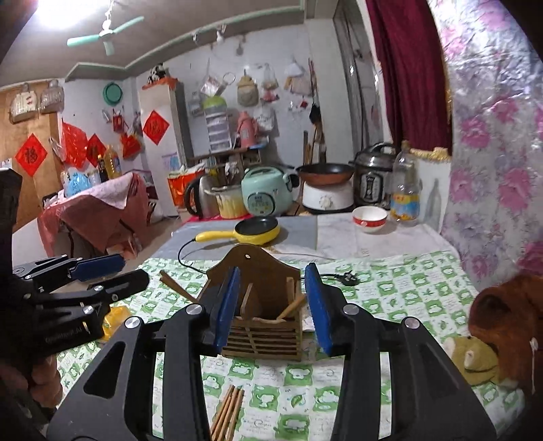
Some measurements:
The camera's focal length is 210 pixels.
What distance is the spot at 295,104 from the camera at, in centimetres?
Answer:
I'd estimate 207.6 centimetres.
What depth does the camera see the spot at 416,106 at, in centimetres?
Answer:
About 61.4 centimetres from the camera.
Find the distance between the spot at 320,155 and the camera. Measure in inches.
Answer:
It's roughly 85.1 inches from the lens.
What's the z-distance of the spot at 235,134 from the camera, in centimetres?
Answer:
Somewhere near 214.5 centimetres.
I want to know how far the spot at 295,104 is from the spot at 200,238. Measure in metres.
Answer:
About 1.996 metres, straight-line.
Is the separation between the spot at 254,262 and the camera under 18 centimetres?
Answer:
no
